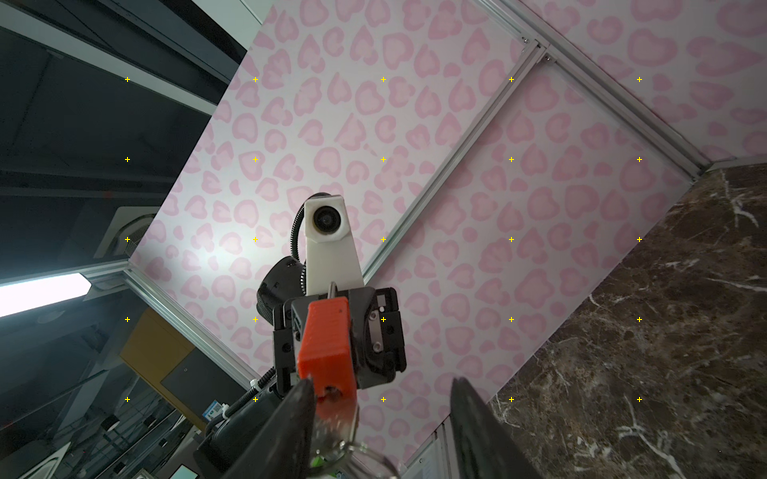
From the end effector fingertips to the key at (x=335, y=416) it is 2.5 cm.
